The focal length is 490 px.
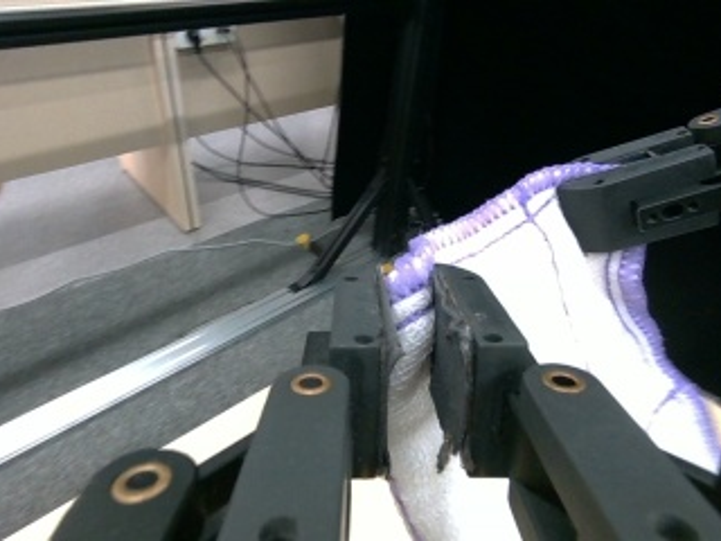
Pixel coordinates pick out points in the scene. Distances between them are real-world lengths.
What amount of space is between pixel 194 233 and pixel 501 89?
1.050 meters

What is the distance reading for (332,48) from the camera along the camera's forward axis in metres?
1.621

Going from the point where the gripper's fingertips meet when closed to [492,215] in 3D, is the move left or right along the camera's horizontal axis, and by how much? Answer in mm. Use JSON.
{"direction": "right", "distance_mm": 22}

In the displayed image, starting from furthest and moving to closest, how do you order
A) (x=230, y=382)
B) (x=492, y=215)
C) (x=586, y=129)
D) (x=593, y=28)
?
(x=230, y=382), (x=586, y=129), (x=593, y=28), (x=492, y=215)

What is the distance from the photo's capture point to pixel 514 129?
1.167 m

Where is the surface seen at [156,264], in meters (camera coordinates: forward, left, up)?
(1.492, 0.618, 0.017)

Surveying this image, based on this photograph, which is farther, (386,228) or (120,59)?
(386,228)

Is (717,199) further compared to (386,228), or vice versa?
(386,228)

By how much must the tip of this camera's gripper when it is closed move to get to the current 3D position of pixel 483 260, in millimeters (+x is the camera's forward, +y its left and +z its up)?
(6, -19, 10)

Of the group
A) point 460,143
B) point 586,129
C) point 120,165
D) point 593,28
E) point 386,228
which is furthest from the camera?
point 120,165

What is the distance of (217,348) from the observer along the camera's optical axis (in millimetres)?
1250

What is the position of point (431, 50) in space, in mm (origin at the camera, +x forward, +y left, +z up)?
(1208, -177, 545)

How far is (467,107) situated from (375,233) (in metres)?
0.492

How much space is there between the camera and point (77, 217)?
1.648 meters

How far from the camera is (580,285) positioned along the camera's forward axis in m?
0.142

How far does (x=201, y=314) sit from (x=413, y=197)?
68.8 centimetres

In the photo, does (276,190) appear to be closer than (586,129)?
No

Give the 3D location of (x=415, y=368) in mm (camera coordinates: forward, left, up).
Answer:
(98, -11, -20)

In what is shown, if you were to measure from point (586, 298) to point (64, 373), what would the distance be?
1.296 meters

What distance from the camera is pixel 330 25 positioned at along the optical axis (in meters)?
1.573

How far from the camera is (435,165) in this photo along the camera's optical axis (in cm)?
140.4

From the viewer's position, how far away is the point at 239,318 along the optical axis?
132.3 centimetres

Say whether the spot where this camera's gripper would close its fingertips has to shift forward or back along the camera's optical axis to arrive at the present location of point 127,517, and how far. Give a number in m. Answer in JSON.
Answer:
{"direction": "back", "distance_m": 0.065}

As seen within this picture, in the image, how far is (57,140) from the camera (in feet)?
4.119

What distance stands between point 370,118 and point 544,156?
1.523ft

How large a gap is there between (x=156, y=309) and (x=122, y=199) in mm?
609

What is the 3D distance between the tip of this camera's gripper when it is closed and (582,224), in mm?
67
